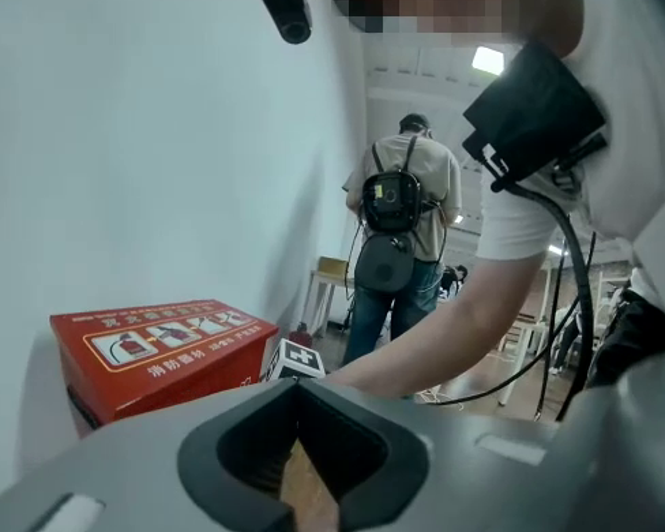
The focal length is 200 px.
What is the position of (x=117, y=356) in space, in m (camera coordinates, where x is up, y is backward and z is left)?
(-0.086, -0.124, 0.207)

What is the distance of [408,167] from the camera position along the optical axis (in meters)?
0.88

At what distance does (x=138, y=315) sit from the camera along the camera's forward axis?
0.702 feet

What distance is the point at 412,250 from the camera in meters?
0.90

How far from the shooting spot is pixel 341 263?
4.967 feet

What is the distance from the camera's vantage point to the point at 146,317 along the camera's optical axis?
222 millimetres

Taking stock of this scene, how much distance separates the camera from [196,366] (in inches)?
7.07

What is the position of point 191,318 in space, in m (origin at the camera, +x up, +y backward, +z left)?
(-0.086, -0.287, 0.234)

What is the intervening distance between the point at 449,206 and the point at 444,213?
0.116 feet

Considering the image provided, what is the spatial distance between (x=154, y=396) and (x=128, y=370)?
0.04 metres

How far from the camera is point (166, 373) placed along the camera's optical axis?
145 millimetres

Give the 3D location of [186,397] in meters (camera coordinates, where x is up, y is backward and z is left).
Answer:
(-0.143, -0.162, 0.156)

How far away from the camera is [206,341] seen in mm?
238

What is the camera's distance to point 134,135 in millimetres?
210
